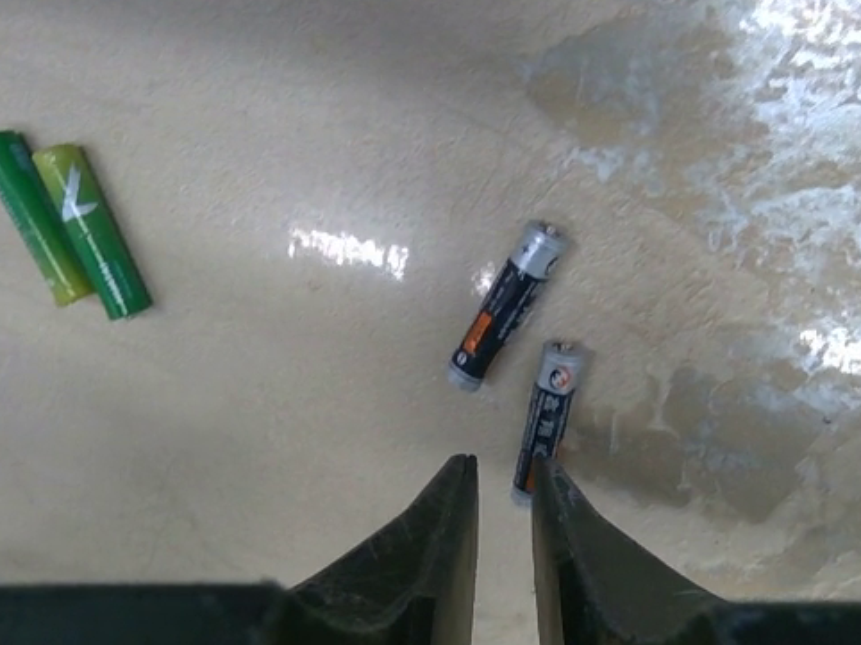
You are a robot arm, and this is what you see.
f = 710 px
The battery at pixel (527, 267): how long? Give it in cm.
About 4.2 centimeters.
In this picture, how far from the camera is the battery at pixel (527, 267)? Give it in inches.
Approximately 5.9 inches.
